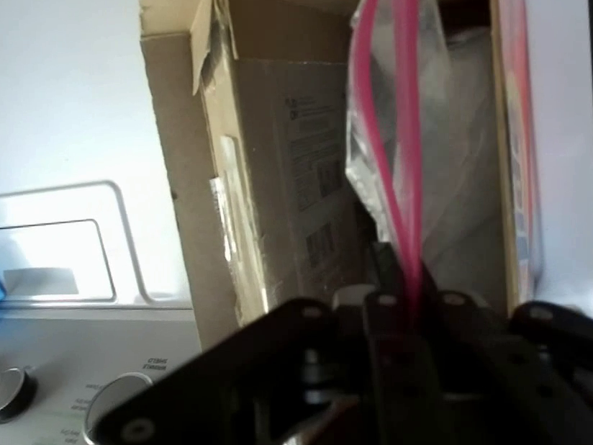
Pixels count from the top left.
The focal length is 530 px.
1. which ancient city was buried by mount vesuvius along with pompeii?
herculaneum
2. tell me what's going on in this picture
a black gripper is reaching into an open cardboard box with clear, pink-edged plastic in it, with a white appliance that has a grey control panel on the left.
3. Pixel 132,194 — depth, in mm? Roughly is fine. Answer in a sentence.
The camera is separated from pixel 132,194 by 528 millimetres.
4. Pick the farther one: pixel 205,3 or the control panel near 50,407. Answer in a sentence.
Between pixel 205,3 and the control panel near 50,407, the more distant from the lens is the control panel near 50,407.
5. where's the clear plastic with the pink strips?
in the open cardboard box
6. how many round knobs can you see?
there are two round knobs in view.
